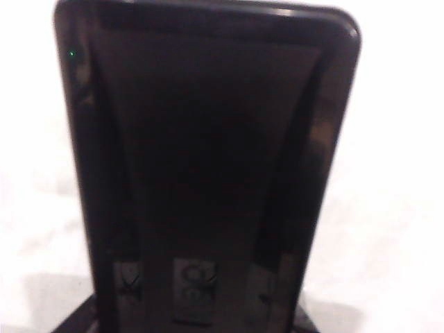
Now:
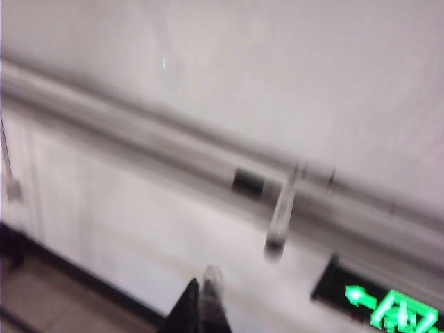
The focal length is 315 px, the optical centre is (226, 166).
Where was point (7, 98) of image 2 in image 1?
out of view
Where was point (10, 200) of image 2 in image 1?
out of view
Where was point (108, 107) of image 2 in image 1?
out of view
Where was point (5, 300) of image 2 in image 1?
out of view
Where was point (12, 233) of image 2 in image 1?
out of view
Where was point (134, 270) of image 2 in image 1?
out of view
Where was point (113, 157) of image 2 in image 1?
out of view
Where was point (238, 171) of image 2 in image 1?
out of view
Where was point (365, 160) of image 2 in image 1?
out of view
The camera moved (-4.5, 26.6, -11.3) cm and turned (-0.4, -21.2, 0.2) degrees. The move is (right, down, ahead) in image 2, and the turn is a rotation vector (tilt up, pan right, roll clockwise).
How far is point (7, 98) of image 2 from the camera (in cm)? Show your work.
Same point in image 1: out of view, so can't triangulate
Depth by eye ≈ 45.2 cm
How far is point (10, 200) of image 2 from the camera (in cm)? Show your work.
Same point in image 1: out of view, so can't triangulate
Depth by eye ≈ 123.2 cm
